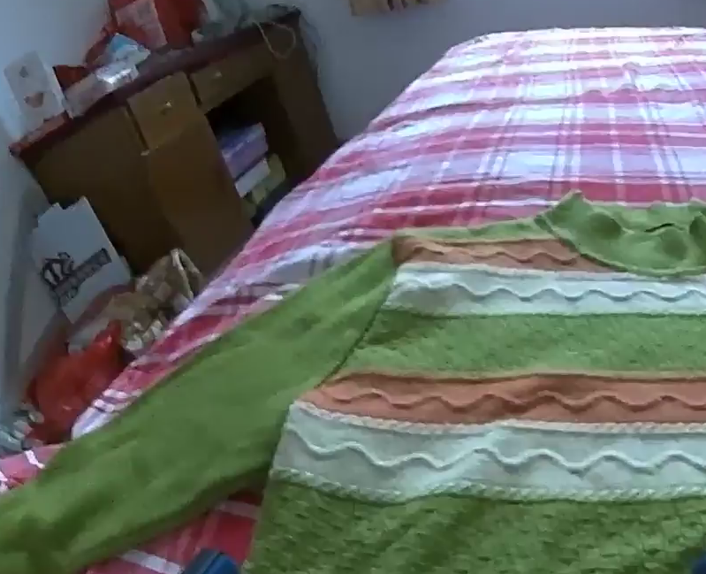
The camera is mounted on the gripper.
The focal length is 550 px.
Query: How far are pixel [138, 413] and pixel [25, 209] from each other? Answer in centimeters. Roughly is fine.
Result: 164 centimeters
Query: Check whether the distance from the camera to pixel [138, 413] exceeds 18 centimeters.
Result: yes
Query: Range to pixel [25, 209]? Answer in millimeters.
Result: 1595 millimeters
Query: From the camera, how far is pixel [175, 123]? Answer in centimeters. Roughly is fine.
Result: 156 centimeters
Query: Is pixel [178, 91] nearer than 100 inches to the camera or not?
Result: yes
